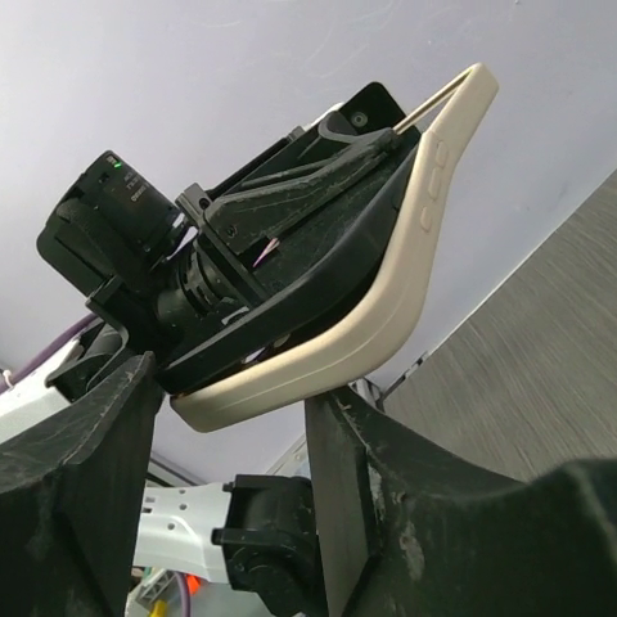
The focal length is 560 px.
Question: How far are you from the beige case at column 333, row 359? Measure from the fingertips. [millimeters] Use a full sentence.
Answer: The gap between the jaw tips and the beige case at column 333, row 359 is about 46 mm.

